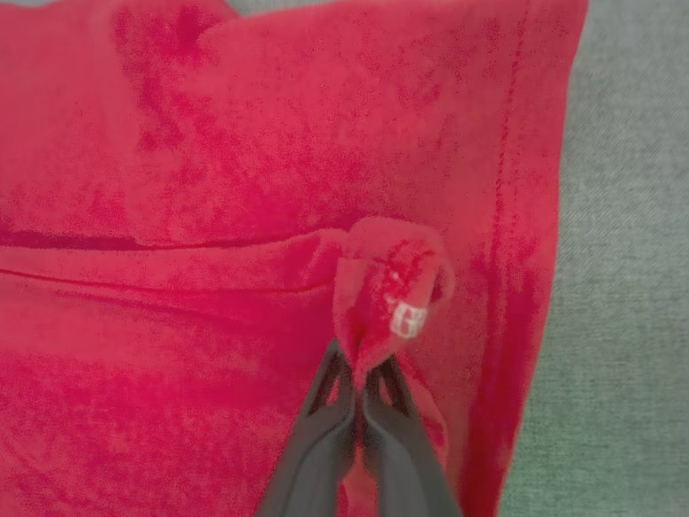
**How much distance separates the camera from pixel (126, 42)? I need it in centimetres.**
13.5 centimetres

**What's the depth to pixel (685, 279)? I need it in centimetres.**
12.3 centimetres

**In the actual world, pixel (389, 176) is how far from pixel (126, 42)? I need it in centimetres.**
9.2 centimetres

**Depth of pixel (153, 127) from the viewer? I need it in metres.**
0.139 metres

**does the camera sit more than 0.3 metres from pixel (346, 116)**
No

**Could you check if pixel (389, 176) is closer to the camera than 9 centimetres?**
No

